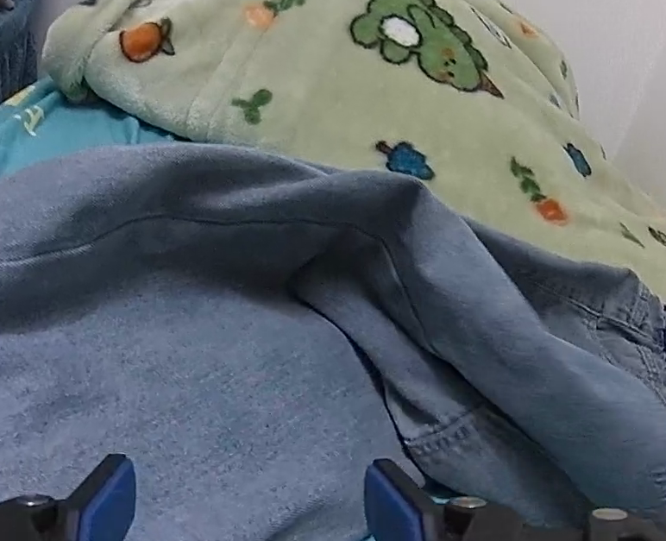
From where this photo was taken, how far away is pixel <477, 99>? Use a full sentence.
Along the camera's viewing axis, pixel <477, 99> is 698 mm out.
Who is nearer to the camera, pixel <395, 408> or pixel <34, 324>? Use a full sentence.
Of pixel <395, 408> and pixel <34, 324>, the lower depth value goes to pixel <34, 324>.
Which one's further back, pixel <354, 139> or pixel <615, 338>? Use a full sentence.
Comparing pixel <615, 338> and pixel <354, 139>, the more distant object is pixel <354, 139>.
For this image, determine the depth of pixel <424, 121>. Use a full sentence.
Pixel <424, 121> has a depth from the camera of 655 mm.
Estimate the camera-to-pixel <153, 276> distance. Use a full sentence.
The distance from the camera to pixel <153, 276> is 282 mm.
